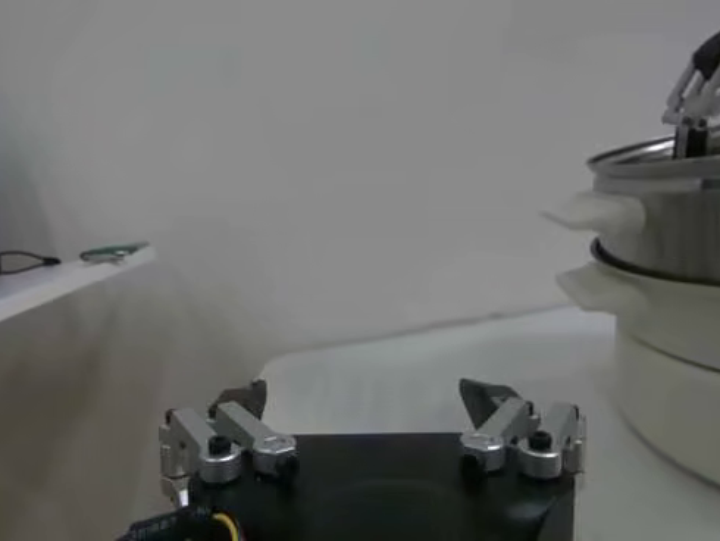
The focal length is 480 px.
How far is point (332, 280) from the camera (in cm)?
71.9
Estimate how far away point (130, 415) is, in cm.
81.1
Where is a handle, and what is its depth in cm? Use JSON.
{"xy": [597, 290], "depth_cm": 34.6}
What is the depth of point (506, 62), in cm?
62.5
